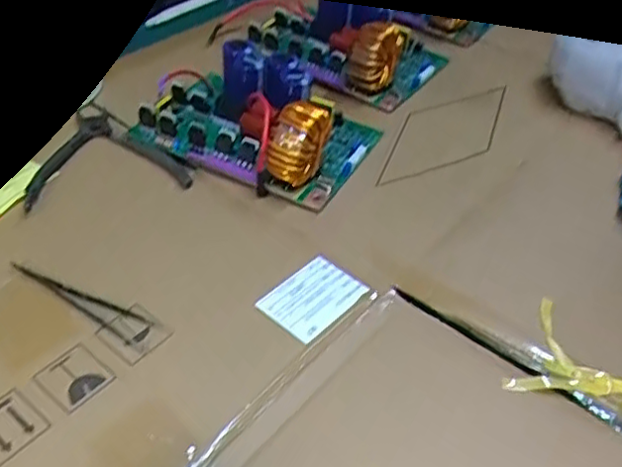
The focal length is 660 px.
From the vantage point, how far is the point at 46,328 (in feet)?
1.431

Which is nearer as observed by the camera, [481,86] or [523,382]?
[523,382]

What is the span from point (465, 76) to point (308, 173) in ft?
0.737

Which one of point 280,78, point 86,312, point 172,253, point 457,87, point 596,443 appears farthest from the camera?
point 457,87

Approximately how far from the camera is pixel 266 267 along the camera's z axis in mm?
483

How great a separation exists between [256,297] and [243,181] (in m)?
0.125

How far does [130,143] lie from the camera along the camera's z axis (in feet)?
1.894

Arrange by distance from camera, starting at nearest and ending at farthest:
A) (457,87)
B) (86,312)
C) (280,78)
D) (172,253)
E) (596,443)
(596,443) < (86,312) < (172,253) < (280,78) < (457,87)

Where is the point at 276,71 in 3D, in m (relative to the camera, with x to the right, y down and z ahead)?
(-0.031, -0.146, 0.593)

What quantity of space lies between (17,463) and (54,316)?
10.6 cm

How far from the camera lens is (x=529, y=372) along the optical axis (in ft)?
1.390

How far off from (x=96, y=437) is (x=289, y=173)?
249 mm

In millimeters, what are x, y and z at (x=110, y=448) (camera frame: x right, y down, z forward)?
(-114, 122, 373)

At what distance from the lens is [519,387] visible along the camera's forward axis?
415 mm

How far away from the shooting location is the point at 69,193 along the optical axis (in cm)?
54.1

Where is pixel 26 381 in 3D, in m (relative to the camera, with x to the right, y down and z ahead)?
(-0.176, 0.092, 0.406)

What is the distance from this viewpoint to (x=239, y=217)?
527 millimetres

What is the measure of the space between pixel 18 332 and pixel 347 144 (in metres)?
0.308

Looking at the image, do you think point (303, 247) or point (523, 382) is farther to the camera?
point (303, 247)

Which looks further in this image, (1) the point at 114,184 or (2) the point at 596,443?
(1) the point at 114,184

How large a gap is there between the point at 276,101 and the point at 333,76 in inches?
4.35

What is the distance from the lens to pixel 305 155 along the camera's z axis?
0.511 metres

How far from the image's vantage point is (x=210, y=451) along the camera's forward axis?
1.238ft
